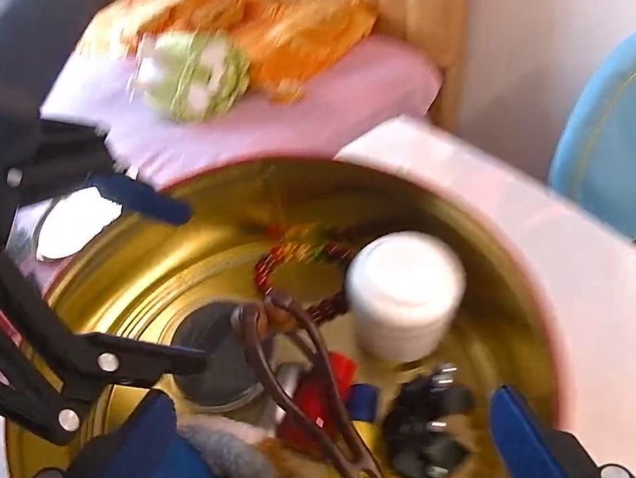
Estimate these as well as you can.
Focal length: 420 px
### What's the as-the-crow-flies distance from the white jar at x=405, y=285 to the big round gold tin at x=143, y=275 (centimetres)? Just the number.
17.5

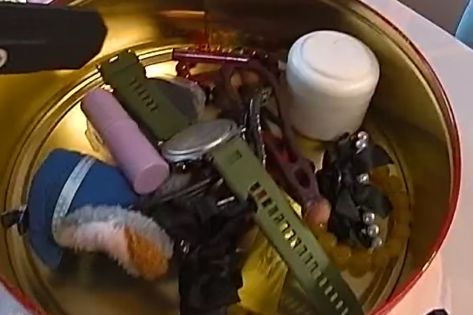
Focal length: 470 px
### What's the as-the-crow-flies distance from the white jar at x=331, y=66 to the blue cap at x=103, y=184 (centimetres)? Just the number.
15.0

